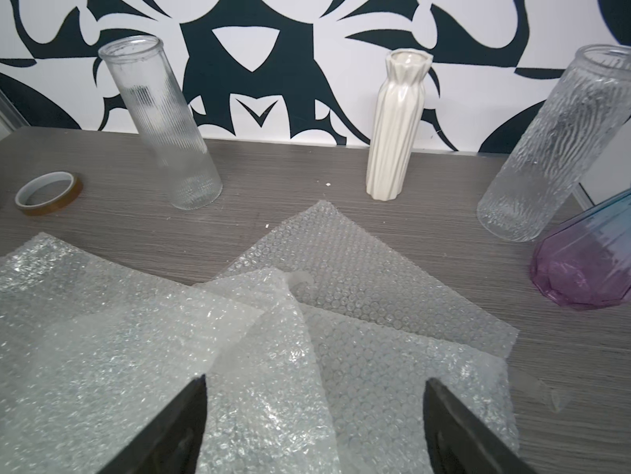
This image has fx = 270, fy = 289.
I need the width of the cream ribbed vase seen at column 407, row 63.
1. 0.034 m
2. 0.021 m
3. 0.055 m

3.

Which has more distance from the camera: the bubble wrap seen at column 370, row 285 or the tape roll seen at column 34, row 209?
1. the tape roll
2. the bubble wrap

1.

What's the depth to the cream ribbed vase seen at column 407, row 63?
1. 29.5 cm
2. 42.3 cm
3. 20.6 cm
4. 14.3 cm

1.

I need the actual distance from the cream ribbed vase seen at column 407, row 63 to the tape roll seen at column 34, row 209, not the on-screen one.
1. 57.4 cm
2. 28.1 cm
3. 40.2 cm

1.

